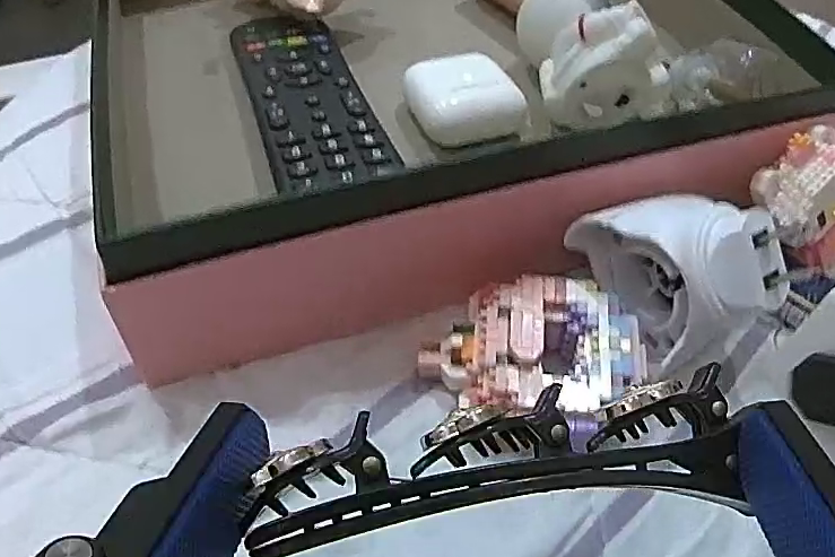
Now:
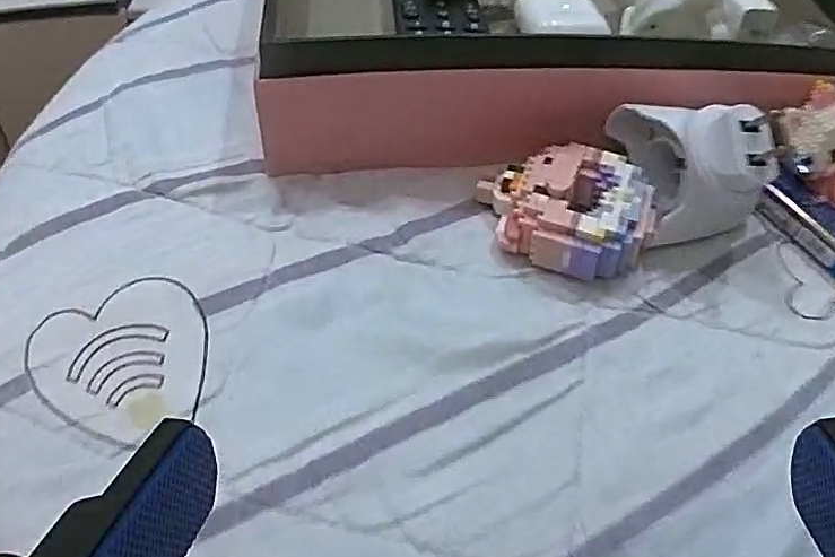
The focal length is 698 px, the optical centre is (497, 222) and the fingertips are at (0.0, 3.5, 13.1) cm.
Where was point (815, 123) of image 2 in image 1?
[797, 186]
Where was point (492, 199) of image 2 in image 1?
[442, 375]
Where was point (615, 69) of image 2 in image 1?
[562, 175]
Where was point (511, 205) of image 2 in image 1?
[469, 382]
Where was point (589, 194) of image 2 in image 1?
[559, 341]
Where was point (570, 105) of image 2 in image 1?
[512, 228]
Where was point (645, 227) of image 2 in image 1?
[642, 377]
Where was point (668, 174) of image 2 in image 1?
[652, 294]
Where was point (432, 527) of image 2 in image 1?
out of view
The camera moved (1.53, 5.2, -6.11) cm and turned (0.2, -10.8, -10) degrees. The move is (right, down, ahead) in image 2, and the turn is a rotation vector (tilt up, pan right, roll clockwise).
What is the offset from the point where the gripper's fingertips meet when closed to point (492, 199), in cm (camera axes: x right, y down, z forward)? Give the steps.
Match in image 1: (442, 375)
Lens distortion: small
Without the rotation = (442, 375) rotated by (-0.2, 10.8, 10) degrees = (547, 377)
Disparity in y = 377 - 199 = 178 px
Pixels from centre = 377 - 222 = 155 px
Depth = (focal length × move down - pixels from centre × move ahead) / disparity = (698 × 5.2 - 155 × (-6.11)) / 178 = (3629.6 - (-947.05)) / 178 = 4576.65 / 178 = 25.7 cm
Right of the camera = (x - centre x) × depth / focal length = (492 - 497) × 25.7 / 698 = -0.2 cm
Down from the camera = (y - centre y) × depth / focal length = (199 - 222) × 25.7 / 698 = -0.8 cm
From the fingertips = (right, down, depth) - fingertips = (-0.2, -0.8, 25.7) - (0.0, 3.5, 13.1) = (-0.2, -4.3, 12.6) cm
Between the fingers? no
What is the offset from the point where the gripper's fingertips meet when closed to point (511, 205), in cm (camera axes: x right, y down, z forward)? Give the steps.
Match in image 1: (469, 382)
Lens distortion: small
Without the rotation = (469, 382) rotated by (-0.2, 10.8, 10) degrees = (573, 390)
Disparity in y = 390 - 205 = 185 px
Pixels from centre = 390 - 222 = 168 px
Depth = (focal length × move down - pixels from centre × move ahead) / disparity = (698 × 5.2 - 168 × (-6.11)) / 185 = (3629.6 - (-1026.48)) / 185 = 4656.08 / 185 = 25.2 cm
Right of the camera = (x - centre x) × depth / focal length = (511 - 497) × 25.2 / 698 = 0.5 cm
Down from the camera = (y - centre y) × depth / focal length = (205 - 222) × 25.2 / 698 = -0.6 cm
From the fingertips = (right, down, depth) - fingertips = (0.5, -0.6, 25.2) - (0.0, 3.5, 13.1) = (0.5, -4.1, 12.1) cm
Between the fingers? no
